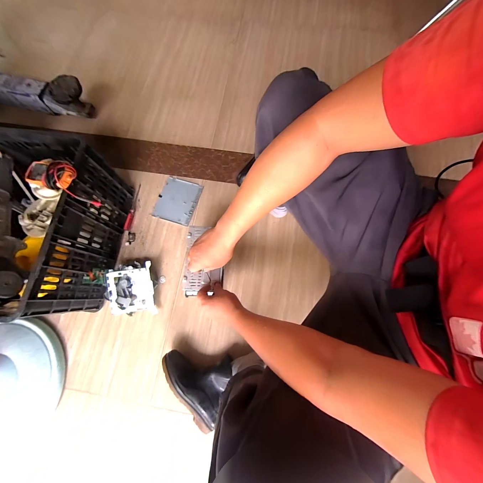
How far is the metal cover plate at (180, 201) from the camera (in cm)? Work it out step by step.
Edge pixels: (184, 180), (170, 221)
True span parallel to the image plane ≈ 17.5 cm
Apparent span = sqrt((184 - 170)^2 + (221 - 180)^2) = 43 px
Focal length ≈ 210 px
Distance from the camera = focal length * true span / apparent span = 210 * 17.5 / 43 = 85.5 cm
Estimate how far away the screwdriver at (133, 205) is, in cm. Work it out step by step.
Edge pixels: (140, 184), (126, 231)
True span parallel to the image plane ≈ 19.2 cm
Apparent span = sqrt((140 - 126)^2 + (231 - 184)^2) = 49 px
Distance from the camera = focal length * true span / apparent span = 210 * 19.2 / 49 = 82.3 cm
